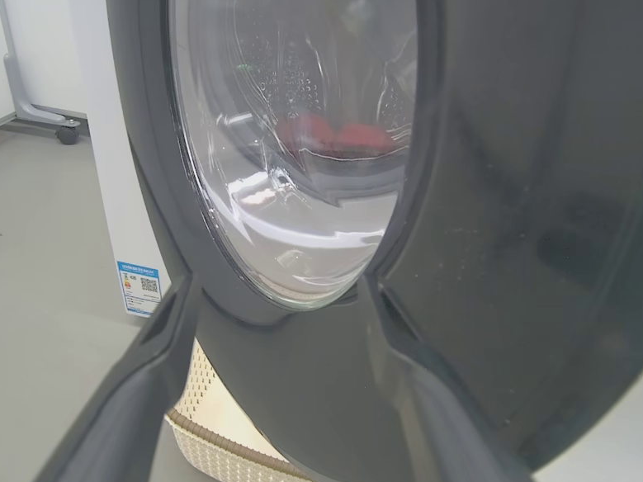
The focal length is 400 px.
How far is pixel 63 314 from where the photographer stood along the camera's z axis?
2.104ft

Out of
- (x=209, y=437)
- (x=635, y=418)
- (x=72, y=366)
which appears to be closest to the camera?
(x=209, y=437)

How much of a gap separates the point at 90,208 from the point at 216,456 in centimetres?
72.0

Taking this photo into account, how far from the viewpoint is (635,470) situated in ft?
2.008

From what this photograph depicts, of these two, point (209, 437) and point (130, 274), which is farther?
point (130, 274)

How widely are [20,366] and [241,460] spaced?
41.0 centimetres

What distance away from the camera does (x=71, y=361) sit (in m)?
0.576

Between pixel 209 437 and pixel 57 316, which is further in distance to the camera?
pixel 57 316

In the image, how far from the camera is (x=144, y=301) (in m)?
0.615

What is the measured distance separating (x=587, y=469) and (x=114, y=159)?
0.773 meters

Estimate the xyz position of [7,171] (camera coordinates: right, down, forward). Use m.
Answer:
(-0.817, -0.183, 0.957)

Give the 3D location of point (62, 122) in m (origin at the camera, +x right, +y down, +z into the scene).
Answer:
(-0.774, -0.357, 1.125)

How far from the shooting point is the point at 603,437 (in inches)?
25.46

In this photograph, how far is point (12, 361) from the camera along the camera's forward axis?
55.4 cm

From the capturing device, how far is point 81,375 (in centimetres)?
56.0

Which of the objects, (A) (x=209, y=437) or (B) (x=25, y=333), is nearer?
(A) (x=209, y=437)

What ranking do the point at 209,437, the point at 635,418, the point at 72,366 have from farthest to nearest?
the point at 635,418 → the point at 72,366 → the point at 209,437

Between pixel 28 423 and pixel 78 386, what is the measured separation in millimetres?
75

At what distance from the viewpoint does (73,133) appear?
1.129 meters

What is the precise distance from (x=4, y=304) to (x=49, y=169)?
0.506 m

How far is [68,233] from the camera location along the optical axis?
80.7cm

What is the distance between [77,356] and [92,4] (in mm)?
490

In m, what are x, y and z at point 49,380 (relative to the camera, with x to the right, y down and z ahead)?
(-0.395, 0.206, 0.544)
